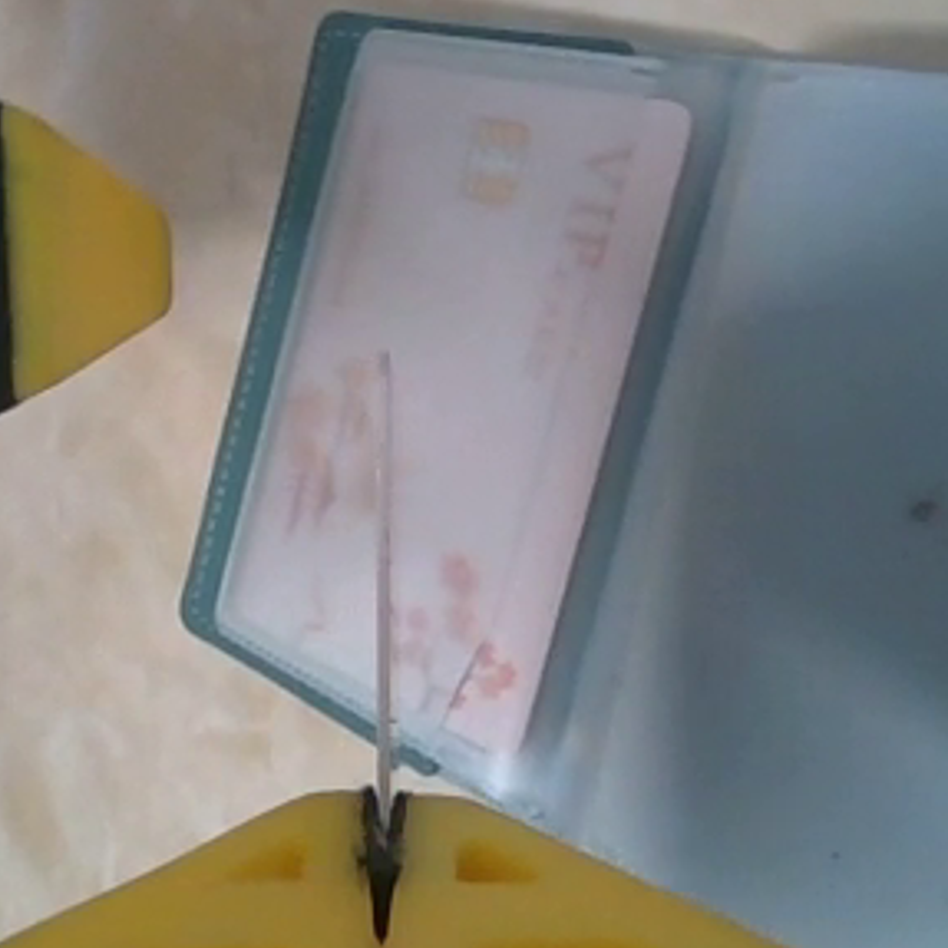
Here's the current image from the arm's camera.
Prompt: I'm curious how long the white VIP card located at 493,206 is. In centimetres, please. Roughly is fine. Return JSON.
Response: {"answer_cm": 9}

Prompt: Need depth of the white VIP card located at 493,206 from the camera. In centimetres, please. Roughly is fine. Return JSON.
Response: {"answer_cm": 18}

